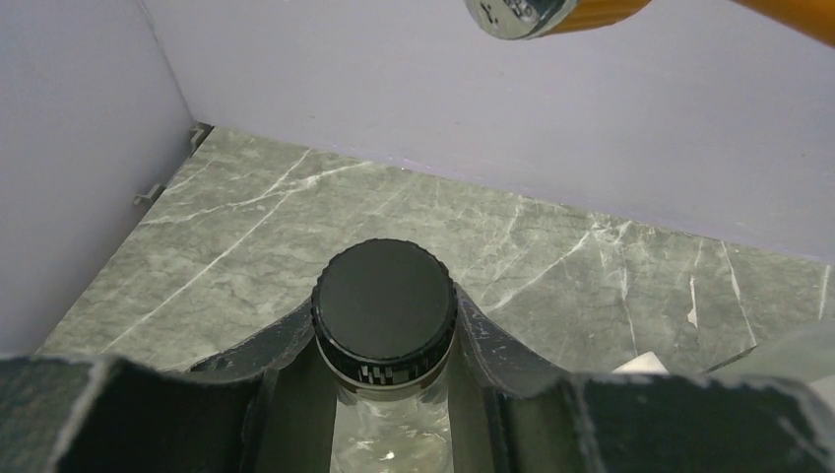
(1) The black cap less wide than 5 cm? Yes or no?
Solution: Yes
